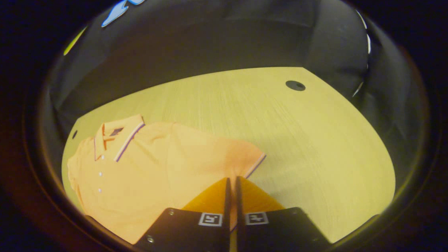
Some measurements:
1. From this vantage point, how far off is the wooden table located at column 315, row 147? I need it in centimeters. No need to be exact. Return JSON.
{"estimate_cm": 15}
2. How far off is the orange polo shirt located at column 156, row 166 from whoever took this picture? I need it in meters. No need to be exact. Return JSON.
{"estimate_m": 0.16}
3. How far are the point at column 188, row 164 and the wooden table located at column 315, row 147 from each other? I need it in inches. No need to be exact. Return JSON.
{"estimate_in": 7}
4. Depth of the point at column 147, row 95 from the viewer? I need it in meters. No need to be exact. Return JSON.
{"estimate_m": 0.31}
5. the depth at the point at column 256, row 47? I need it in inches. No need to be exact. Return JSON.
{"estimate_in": 11}
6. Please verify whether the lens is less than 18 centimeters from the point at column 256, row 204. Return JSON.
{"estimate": true}
